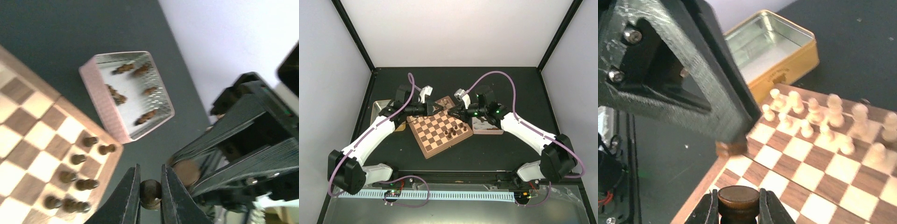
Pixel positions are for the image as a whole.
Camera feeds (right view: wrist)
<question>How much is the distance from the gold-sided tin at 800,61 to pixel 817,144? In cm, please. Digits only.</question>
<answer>16</answer>
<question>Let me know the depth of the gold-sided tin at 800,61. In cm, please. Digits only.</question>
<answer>42</answer>
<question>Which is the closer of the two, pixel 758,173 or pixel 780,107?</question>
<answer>pixel 758,173</answer>
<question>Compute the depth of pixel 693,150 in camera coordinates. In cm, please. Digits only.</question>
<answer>42</answer>
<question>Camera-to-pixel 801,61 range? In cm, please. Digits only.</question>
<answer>42</answer>
